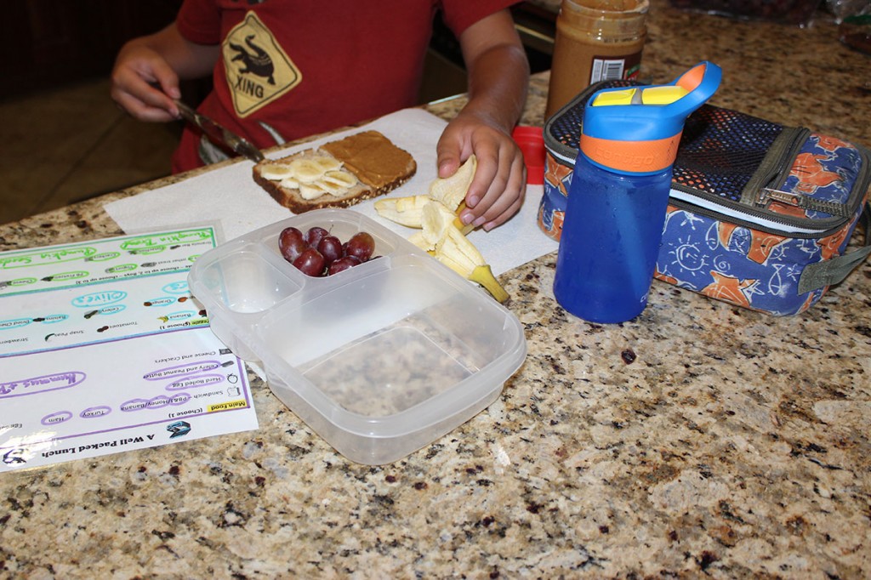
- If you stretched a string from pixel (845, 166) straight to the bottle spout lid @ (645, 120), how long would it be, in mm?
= 188
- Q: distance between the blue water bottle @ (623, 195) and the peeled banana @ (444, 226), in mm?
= 159
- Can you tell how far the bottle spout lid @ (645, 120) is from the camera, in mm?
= 618
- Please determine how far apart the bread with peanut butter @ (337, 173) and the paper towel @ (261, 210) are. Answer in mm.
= 68
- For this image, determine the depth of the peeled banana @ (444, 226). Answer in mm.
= 775
